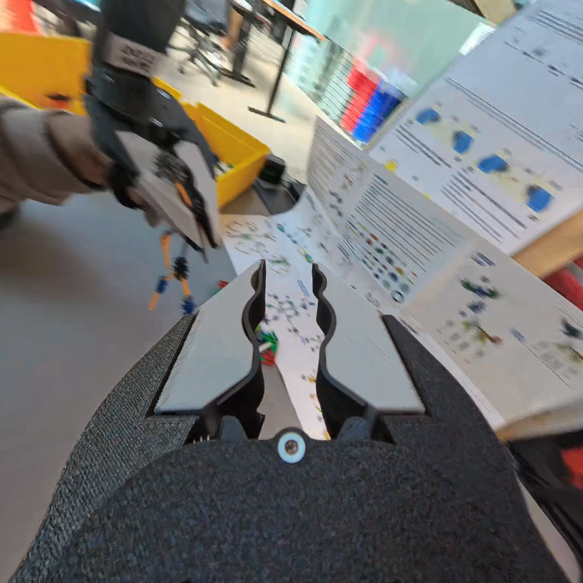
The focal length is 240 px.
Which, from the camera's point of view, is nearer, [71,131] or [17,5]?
[71,131]

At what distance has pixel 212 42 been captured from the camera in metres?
3.623

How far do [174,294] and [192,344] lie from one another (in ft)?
1.113

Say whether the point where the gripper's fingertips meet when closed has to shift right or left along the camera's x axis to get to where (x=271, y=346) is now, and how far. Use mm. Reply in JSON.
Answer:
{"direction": "left", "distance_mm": 32}

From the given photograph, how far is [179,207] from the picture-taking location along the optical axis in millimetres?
192

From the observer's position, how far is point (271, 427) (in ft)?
1.074

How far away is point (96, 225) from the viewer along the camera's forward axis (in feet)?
1.308

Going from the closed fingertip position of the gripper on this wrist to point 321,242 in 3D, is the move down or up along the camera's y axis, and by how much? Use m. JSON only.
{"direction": "up", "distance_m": 0.098}

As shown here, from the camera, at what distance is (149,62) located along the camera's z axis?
0.203 meters

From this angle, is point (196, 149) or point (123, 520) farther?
point (196, 149)

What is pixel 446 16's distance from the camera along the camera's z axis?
3055 mm

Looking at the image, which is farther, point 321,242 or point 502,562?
point 321,242

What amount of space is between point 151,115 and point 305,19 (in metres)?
6.800

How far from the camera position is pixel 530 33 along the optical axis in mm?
362

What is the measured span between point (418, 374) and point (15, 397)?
367 millimetres

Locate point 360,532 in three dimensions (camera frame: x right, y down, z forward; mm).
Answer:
(12, 40, 41)

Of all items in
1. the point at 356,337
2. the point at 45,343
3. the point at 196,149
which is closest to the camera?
the point at 356,337

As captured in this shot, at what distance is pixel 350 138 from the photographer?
4.623 metres

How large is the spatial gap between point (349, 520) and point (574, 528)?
1.724 metres

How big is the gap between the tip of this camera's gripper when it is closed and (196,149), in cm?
16.5

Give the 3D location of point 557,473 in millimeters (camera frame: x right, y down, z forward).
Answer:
(1640, 1124, 1508)

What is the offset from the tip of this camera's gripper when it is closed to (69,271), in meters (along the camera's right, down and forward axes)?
(-0.308, -0.013, 0.186)

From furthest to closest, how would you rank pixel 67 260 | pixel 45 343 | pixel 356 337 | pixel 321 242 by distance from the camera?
pixel 321 242 → pixel 67 260 → pixel 45 343 → pixel 356 337

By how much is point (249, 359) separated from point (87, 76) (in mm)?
259

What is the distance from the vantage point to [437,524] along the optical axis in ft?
0.137

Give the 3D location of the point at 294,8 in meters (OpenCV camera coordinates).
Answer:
(0.068, -5.478, 4.742)

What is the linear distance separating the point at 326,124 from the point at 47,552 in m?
0.559
